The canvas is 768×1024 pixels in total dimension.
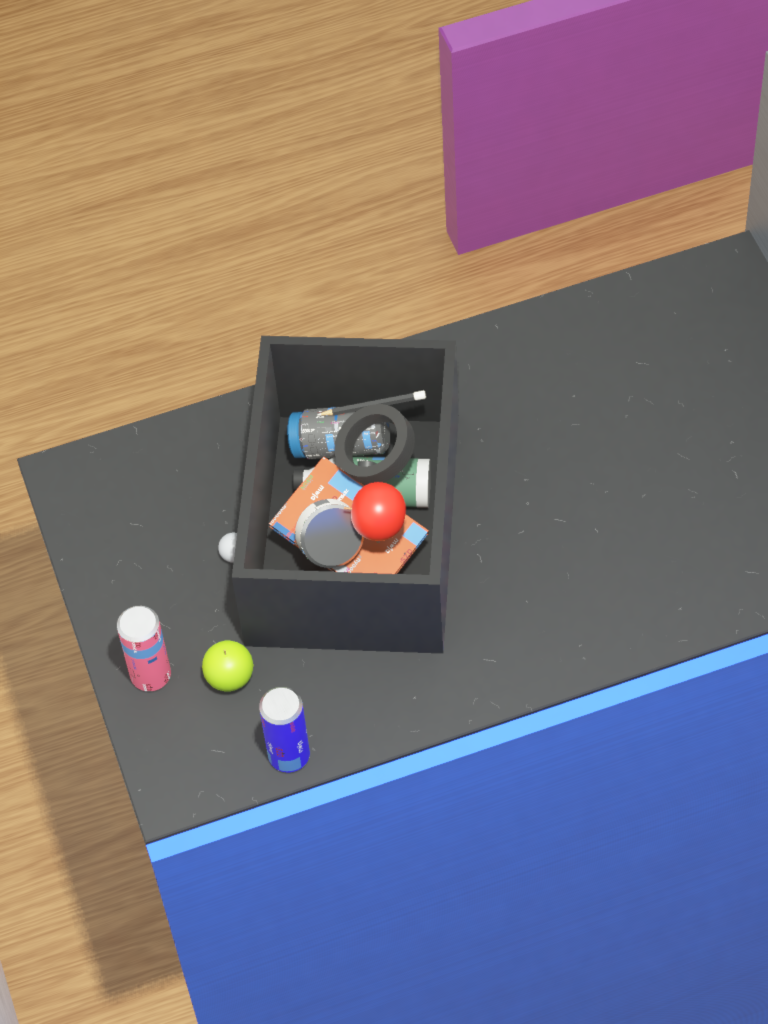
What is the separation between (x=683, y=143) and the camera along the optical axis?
455.7cm

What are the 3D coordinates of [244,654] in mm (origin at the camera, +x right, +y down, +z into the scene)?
(-178, 182, 3155)

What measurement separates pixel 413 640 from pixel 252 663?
0.686ft

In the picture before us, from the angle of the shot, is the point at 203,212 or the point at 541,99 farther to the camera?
the point at 203,212

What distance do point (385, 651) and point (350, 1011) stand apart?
0.50 m

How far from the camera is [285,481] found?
3359 mm

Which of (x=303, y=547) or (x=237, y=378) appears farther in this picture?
(x=237, y=378)

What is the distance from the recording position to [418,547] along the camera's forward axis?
3.29 meters

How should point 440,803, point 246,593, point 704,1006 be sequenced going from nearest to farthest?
1. point 440,803
2. point 246,593
3. point 704,1006

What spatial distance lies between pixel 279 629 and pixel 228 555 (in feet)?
0.48

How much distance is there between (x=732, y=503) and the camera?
130.30 inches

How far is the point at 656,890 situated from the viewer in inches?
116.29

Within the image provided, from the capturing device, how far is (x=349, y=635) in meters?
3.18

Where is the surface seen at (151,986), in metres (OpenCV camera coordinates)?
(-0.360, 0.734, 3.822)

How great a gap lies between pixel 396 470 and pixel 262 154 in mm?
1707

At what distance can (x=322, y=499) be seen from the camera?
3.24 metres

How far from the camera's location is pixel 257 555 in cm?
321.9

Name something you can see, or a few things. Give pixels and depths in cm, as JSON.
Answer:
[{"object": "can", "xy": [144, 648], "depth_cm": 309.7}]
